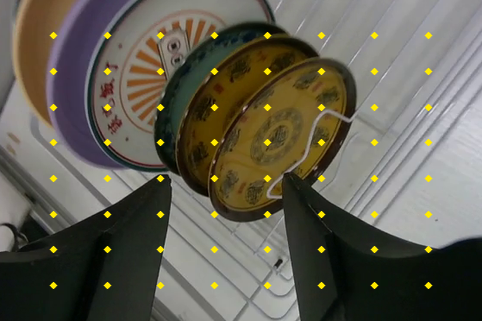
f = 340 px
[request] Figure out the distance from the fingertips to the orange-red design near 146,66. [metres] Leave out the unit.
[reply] 0.143
